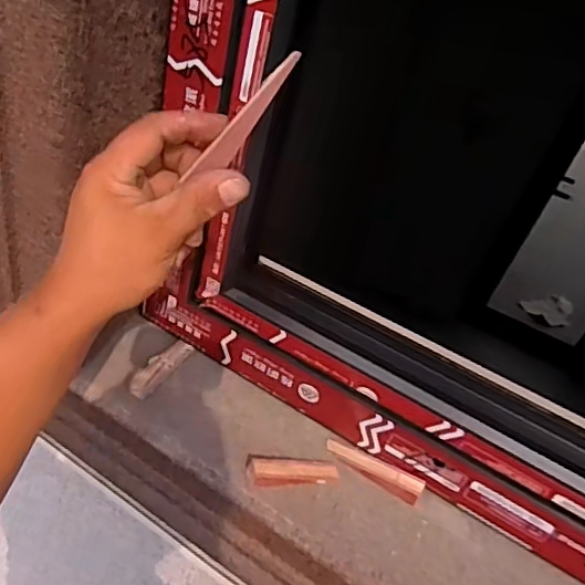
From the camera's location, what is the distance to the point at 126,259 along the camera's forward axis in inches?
14.64

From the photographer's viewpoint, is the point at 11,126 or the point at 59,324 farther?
the point at 11,126

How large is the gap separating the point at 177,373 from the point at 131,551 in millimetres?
374

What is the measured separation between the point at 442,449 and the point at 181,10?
446mm

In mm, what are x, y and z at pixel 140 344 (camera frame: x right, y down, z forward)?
(-178, 59, 697)

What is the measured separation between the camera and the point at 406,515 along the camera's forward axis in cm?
64.1

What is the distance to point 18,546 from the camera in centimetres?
119.0

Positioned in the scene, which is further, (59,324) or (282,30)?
(282,30)

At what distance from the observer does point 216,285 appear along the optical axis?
2.102ft

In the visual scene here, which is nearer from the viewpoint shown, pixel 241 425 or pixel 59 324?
pixel 59 324

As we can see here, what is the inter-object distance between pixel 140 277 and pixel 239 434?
31.9cm

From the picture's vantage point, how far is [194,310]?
68.0 cm

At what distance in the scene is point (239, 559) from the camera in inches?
25.90

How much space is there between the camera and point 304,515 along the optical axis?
60.9 cm

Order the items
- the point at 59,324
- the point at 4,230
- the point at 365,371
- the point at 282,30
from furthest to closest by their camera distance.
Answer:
the point at 365,371 > the point at 4,230 > the point at 282,30 > the point at 59,324

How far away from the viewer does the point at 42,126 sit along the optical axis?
463 millimetres

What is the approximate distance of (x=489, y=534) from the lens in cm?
64.9

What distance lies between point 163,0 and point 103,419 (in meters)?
0.446

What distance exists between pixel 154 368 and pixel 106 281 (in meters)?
0.309

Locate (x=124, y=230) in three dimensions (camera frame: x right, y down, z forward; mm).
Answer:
(-104, -37, 365)

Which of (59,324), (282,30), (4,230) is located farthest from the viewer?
(4,230)

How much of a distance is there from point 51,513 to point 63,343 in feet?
2.458

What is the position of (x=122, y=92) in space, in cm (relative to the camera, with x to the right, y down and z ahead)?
(-14.3, -16.5, 49.2)
